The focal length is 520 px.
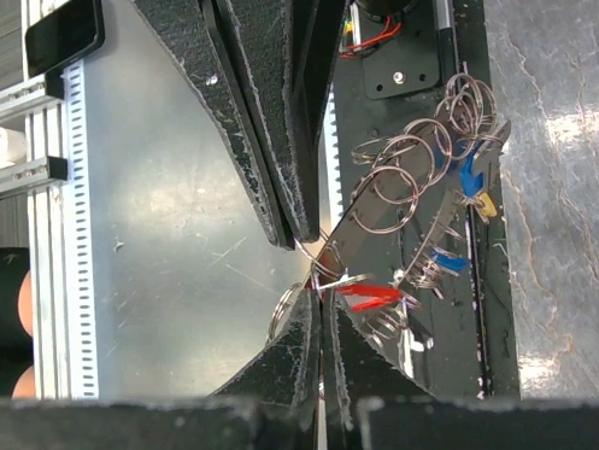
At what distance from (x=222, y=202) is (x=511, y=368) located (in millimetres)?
327

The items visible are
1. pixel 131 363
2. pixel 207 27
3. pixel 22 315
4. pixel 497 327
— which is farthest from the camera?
pixel 22 315

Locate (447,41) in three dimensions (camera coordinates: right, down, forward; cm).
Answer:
(12.8, -15.8, 44.5)

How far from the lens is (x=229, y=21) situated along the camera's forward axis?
0.366 ft

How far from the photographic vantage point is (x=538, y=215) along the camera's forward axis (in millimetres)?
403

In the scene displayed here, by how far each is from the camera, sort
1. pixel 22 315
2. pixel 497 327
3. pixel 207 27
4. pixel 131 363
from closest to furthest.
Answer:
pixel 207 27 → pixel 497 327 → pixel 131 363 → pixel 22 315

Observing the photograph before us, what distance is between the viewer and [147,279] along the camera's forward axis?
612 millimetres

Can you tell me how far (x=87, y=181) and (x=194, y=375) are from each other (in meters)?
0.286

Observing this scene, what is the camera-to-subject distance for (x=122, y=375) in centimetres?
62.8

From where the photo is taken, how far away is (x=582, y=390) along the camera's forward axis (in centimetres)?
38.0

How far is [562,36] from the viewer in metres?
0.400

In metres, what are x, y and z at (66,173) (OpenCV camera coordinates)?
(-0.300, -0.067, 0.692)

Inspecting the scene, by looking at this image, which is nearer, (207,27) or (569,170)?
(207,27)

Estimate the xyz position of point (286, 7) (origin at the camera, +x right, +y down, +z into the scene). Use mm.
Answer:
(-3, -44, 108)

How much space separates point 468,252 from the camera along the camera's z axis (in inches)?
16.85

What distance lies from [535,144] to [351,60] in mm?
186

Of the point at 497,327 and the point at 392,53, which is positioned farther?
the point at 392,53

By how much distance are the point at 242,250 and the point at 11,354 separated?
0.555 metres

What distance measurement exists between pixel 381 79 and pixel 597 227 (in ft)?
0.720

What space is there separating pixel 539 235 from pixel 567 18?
17.2 cm

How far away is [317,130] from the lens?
152 millimetres

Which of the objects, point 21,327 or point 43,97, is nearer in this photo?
point 43,97

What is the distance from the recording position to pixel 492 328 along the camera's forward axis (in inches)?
16.64
